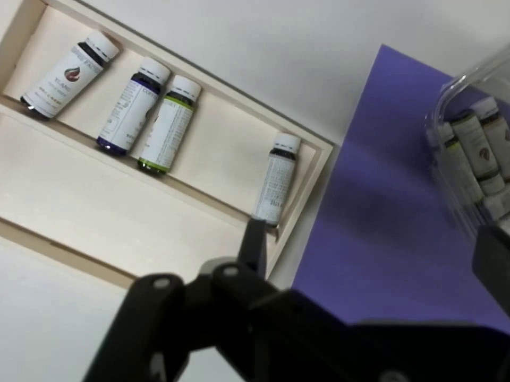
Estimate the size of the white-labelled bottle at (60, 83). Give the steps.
Actual size ≈ 7.8 cm
Opposite edges: (32, 111), (108, 38)
Size in pixels = sqrt((108 - 32)^2 + (111 - 38)^2) = 105 px
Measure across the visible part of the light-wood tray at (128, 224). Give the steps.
Actual size ≈ 18.7 cm
Opposite edges: (62, 261), (166, 50)
Size in pixels = sqrt((166 - 62)^2 + (261 - 50)^2) = 235 px
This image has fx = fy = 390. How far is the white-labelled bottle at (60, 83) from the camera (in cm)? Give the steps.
Distance = focal length * actual size / size in pixels = 390 * 7.8 / 105 = 29.0 cm
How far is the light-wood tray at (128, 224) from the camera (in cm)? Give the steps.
Distance = focal length * actual size / size in pixels = 390 * 18.7 / 235 = 31.0 cm
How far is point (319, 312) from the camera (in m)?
0.09
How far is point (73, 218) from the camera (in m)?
0.32
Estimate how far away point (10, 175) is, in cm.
30.8
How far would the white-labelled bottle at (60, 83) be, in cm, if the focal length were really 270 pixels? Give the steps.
Distance = focal length * actual size / size in pixels = 270 * 7.8 / 105 = 20.1 cm
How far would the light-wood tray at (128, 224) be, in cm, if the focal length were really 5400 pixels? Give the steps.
Distance = focal length * actual size / size in pixels = 5400 * 18.7 / 235 = 429.7 cm
